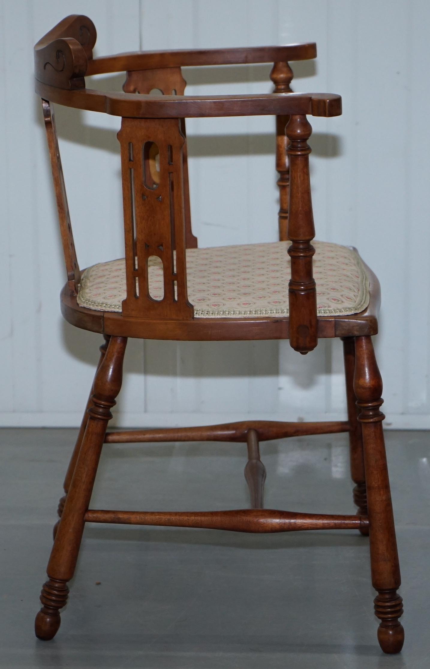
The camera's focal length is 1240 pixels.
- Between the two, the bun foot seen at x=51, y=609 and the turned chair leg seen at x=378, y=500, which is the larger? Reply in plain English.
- The turned chair leg is larger.
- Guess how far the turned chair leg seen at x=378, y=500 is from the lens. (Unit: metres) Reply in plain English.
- It's about 1.57 metres away.
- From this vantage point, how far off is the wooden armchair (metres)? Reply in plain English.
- It's roughly 1.58 metres from the lens.
